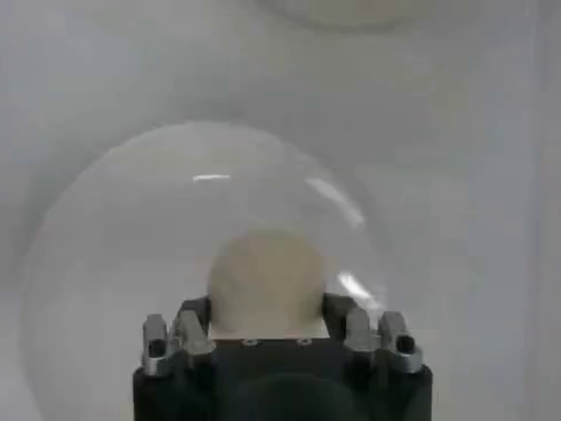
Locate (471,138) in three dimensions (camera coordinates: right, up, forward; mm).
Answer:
(214, 80, 438)

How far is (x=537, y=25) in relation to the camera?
1.574 feet

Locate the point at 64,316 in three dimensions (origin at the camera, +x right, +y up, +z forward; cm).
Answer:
(-17.2, -8.4, 28.0)

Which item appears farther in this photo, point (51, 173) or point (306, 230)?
point (306, 230)

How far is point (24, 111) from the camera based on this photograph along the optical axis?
29.0 cm

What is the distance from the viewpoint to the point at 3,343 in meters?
0.28

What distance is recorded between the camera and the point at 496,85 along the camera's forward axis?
0.45 meters

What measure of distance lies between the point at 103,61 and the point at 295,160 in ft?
0.62

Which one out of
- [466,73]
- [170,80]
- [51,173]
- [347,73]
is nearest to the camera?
[51,173]

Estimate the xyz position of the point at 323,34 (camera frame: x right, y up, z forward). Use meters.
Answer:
(0.043, 0.178, 0.384)

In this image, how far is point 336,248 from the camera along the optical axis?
360mm

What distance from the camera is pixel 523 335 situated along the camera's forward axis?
0.45 m

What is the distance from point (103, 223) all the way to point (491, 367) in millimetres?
439

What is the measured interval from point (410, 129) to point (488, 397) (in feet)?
1.02

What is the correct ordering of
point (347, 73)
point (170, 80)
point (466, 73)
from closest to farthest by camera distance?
point (170, 80) < point (347, 73) < point (466, 73)

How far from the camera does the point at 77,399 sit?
0.28 metres

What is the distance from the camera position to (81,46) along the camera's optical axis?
30.7 centimetres

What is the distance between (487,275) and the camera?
1.428 feet

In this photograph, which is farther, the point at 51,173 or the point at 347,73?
the point at 347,73

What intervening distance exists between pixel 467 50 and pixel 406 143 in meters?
0.14

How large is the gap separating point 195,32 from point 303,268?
0.842ft

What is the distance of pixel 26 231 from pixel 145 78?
0.538 ft

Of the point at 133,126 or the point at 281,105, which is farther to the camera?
the point at 281,105
